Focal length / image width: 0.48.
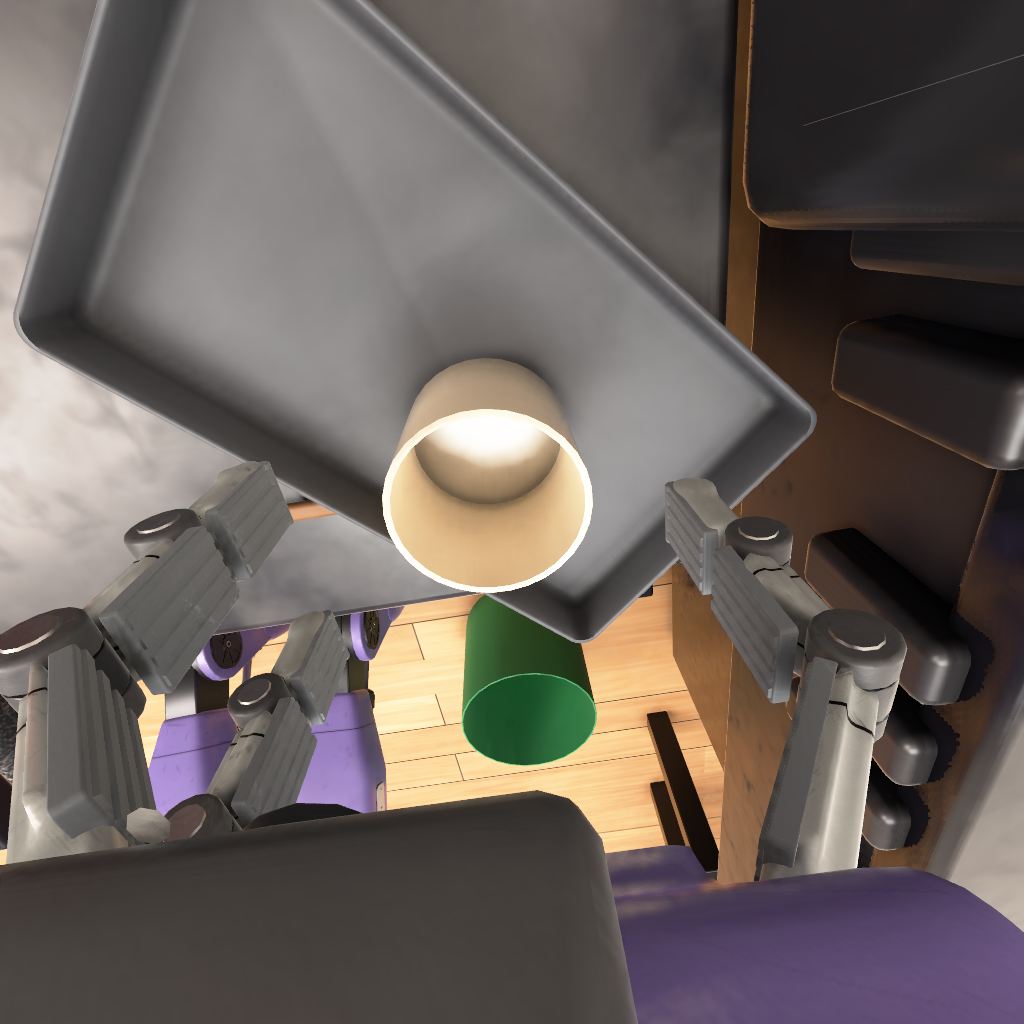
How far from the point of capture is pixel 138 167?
0.631 ft

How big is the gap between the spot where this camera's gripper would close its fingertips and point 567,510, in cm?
7.0

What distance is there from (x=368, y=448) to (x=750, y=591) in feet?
0.634

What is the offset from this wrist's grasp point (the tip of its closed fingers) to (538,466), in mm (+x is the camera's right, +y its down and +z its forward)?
(20, -35, 102)

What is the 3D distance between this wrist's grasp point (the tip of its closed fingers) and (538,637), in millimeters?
976

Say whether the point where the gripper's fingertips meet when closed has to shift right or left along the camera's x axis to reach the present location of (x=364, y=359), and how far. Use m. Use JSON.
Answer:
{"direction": "left", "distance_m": 0.058}

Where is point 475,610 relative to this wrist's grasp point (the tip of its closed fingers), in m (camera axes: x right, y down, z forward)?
(-0.081, 0.226, 1.105)

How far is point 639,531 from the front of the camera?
28.3 cm

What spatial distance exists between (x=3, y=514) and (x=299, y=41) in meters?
0.273

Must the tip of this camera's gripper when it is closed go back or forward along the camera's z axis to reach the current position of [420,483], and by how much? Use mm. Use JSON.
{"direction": "forward", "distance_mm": 88}

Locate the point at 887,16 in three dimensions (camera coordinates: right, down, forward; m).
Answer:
(0.089, -0.118, 0.123)

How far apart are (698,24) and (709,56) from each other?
11mm

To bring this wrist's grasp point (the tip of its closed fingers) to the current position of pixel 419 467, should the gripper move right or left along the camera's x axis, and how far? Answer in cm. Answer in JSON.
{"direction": "left", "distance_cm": 3.7}

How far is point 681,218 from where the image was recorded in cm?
22.3

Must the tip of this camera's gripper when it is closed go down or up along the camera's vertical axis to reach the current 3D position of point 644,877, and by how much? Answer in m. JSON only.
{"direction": "down", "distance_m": 0.019}

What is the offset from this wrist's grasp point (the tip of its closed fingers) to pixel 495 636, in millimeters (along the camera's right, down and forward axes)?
(-28, 256, 965)

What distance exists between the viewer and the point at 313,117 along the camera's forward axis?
188 millimetres

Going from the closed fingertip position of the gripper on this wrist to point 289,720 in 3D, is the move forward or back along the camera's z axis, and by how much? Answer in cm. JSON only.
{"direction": "back", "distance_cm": 1.9}

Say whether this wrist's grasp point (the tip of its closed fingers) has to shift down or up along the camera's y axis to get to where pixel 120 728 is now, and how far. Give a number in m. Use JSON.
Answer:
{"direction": "down", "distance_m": 0.021}

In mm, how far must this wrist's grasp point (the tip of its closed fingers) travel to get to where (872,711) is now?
97
